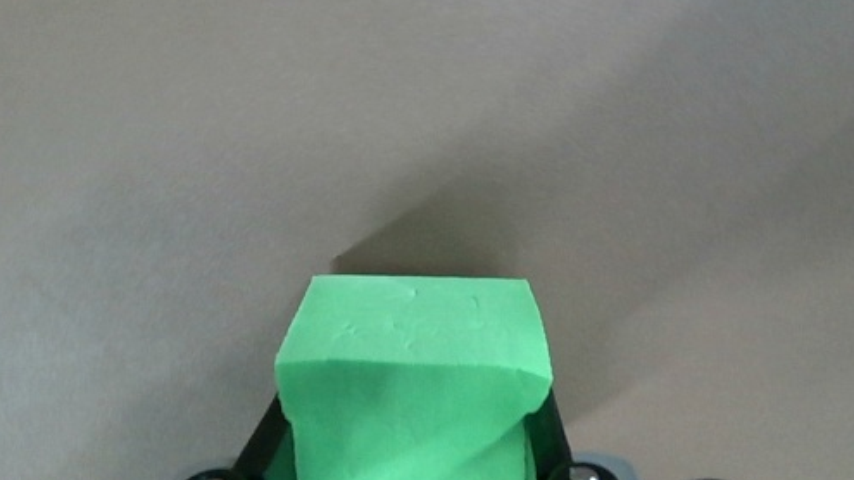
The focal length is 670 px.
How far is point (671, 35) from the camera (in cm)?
19.1
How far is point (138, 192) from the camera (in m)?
0.197
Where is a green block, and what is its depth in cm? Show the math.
Pixel: (413, 378)
Edge pixels: (293, 431), (524, 433)
Apparent size = sqrt((524 - 293)^2 + (433 - 431)^2) = 231 px
Actual size ≈ 4.8 cm
Distance from the camera = focal length * actual size / apparent size = 670 * 4.8 / 231 = 13.9 cm
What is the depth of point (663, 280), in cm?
20.3
